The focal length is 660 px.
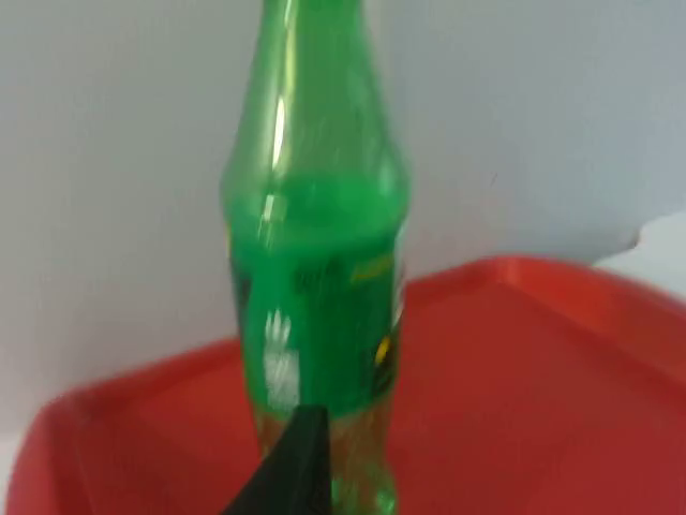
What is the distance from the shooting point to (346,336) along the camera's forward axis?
200 millimetres

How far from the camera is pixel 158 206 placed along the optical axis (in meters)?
0.345

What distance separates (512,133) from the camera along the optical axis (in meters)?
0.458

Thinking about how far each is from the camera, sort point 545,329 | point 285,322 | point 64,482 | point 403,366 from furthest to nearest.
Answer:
point 545,329 > point 403,366 > point 64,482 > point 285,322

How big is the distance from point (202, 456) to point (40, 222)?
140 mm

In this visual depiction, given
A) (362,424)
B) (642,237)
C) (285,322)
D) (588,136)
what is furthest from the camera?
(642,237)

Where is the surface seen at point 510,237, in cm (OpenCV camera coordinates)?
(12.6, -2.4, 50.7)

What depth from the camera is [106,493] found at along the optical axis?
0.311 meters

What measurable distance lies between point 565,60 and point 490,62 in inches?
2.67

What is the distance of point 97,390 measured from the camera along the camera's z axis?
14.39 inches

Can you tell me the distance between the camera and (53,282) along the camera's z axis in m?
0.334

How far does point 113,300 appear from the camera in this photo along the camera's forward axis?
35.6cm

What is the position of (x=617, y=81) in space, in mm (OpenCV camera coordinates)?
(200, -139, 490)

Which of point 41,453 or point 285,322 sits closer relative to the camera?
point 285,322

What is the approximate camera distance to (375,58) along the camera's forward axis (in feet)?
1.232

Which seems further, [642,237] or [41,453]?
[642,237]

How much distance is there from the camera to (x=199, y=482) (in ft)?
1.059

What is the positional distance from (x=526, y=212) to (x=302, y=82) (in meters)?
0.356

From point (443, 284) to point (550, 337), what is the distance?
3.30 inches

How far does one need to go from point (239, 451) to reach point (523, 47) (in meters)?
0.305

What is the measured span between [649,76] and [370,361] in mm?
411

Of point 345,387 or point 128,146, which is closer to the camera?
point 345,387

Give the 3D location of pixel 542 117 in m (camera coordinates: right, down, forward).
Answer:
(0.138, -0.107, 0.467)
